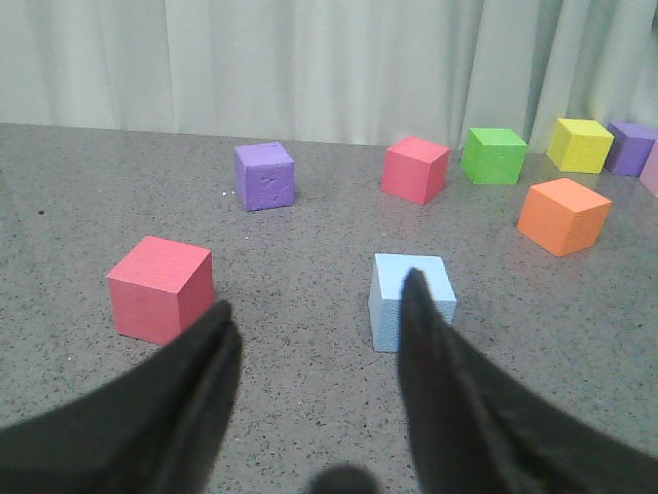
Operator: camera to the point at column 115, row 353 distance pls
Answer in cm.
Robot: 40.7 centimetres
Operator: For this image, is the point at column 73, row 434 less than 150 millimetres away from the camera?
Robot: yes
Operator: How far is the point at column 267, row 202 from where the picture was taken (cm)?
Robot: 60.5 centimetres
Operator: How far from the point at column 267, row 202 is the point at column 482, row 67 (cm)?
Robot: 37.0 centimetres
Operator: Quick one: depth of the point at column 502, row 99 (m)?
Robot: 0.751 metres
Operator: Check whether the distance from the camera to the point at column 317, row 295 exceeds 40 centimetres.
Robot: yes
